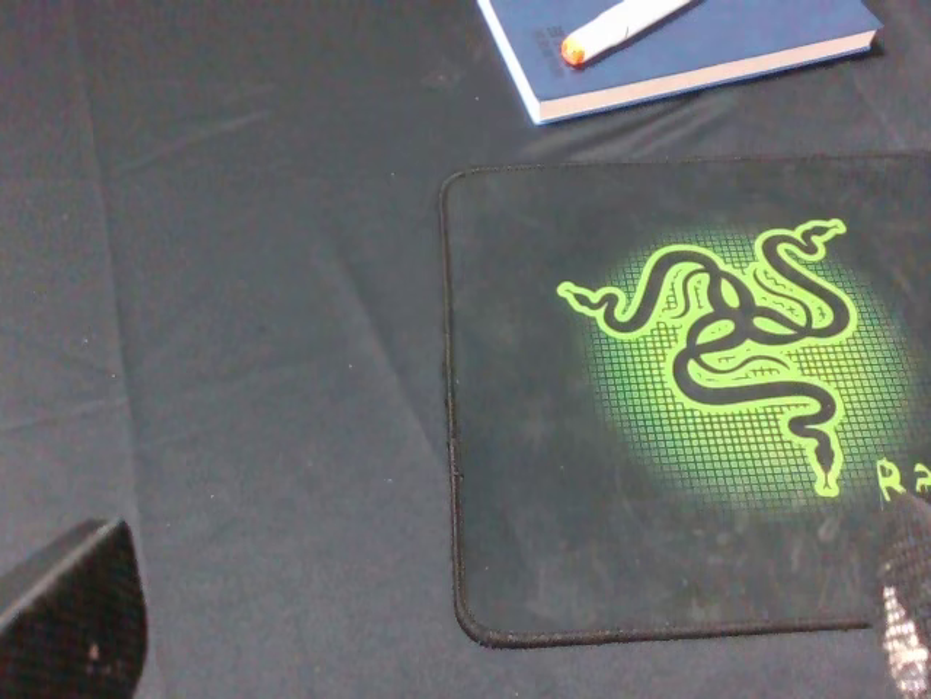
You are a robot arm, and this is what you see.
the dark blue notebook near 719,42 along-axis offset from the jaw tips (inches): 17
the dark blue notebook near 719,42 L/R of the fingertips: right
